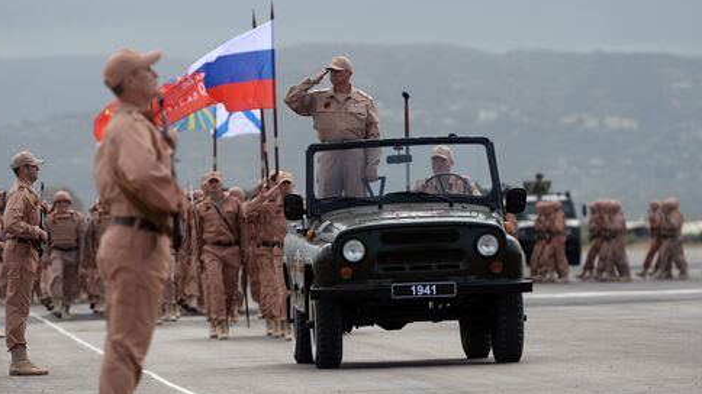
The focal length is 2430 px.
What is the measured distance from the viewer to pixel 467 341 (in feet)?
72.6

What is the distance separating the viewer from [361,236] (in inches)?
806

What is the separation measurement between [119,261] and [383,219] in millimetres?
8357

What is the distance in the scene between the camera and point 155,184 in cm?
1240

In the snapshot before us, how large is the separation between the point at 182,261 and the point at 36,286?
877 centimetres

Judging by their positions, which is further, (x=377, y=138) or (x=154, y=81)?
(x=377, y=138)

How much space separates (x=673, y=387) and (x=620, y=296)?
22.7 meters

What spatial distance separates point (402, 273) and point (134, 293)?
8.19 metres

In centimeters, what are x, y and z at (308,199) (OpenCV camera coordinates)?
(-39, 2, 2198)

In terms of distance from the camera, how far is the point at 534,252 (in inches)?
2037

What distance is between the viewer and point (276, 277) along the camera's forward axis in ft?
95.0

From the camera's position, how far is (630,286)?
46.3 m

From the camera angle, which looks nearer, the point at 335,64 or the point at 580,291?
the point at 335,64

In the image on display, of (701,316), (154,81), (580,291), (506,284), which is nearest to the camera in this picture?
(154,81)

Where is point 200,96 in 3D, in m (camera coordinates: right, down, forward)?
(-2.10, -1.41, 34.07)

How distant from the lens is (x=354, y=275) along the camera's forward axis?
67.0 feet

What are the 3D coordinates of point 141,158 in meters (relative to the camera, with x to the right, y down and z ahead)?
(-1.07, -0.20, 12.38)

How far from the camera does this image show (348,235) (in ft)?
67.2

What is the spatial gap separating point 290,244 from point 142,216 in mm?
10602

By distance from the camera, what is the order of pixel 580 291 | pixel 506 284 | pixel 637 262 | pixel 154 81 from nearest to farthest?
pixel 154 81, pixel 506 284, pixel 580 291, pixel 637 262

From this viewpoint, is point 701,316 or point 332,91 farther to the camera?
point 701,316

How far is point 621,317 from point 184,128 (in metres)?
9.17

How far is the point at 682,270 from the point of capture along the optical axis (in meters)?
50.6
